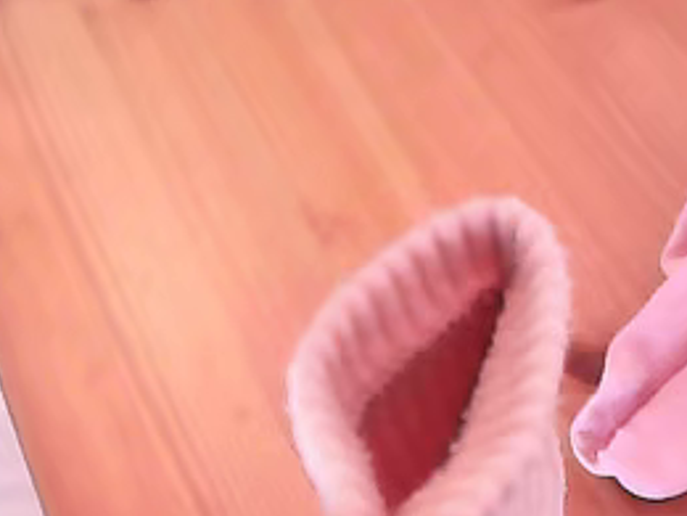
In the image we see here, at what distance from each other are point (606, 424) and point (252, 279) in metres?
0.148

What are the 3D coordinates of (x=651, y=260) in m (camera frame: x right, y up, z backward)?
(0.118, -0.001, -0.457)

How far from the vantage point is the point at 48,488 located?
410 mm

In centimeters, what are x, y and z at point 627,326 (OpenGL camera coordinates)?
(9.6, -2.3, -40.1)

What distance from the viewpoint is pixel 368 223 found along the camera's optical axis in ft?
1.559

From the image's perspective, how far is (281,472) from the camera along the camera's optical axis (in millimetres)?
410

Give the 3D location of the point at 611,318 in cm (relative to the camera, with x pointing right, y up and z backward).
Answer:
(10.0, -2.3, -44.2)

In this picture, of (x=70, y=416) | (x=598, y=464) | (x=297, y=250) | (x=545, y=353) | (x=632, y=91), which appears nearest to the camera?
(x=545, y=353)

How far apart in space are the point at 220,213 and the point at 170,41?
0.105 metres

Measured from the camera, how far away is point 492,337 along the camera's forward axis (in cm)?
14.2

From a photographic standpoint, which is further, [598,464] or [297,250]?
[297,250]

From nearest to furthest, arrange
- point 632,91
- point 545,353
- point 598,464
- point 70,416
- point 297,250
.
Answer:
point 545,353 < point 598,464 < point 70,416 < point 297,250 < point 632,91

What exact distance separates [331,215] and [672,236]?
0.434ft

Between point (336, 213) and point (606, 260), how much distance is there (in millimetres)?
108

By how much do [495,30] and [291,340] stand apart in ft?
0.609

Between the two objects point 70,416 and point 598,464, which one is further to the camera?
point 70,416

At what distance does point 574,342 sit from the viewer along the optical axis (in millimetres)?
437

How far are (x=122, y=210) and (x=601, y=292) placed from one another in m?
0.193

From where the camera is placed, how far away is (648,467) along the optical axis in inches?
15.07

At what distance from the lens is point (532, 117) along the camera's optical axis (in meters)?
0.507

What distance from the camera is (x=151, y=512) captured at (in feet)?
1.324

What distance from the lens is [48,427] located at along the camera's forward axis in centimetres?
42.5

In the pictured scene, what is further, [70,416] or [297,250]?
[297,250]
